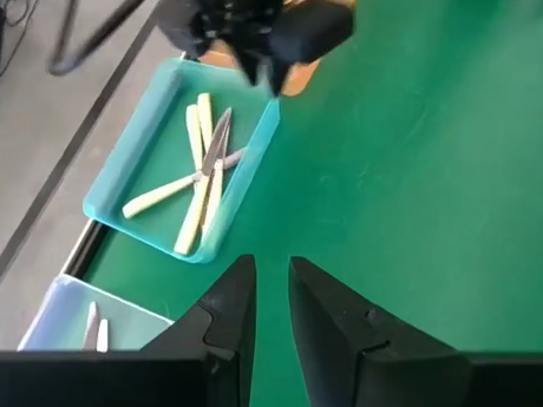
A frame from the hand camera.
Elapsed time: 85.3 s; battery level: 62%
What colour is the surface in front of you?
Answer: Green
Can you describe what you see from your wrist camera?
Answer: A teal tray holding several knives with pale handles sits on a green work surface, with a paler translucent tray at the lower left. Your black gripper fingers are at the bottom, and another dark mechanical part reaches in from the top over an orange object. A grey floor is visible at the left.
I need the actual distance from the surface at 60,262 to the teal tray seen at 110,202, not the on-screen one. Reply in plain English.
Answer: Roughly 49.0 in in a straight line.
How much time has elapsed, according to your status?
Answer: 85.3 s
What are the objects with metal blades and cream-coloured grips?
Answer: Knives
Quick one: depth of the teal tray seen at 110,202? Reply in plain English.
Answer: About 20.5 in.
